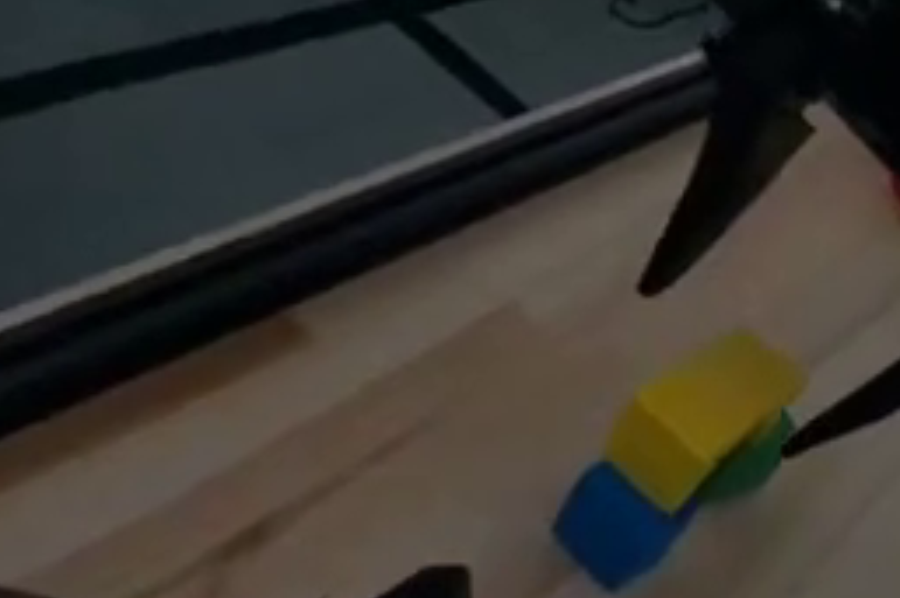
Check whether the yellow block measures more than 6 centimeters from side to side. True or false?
False
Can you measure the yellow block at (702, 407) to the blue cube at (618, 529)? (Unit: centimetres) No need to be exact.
5
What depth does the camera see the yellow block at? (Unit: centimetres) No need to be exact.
34
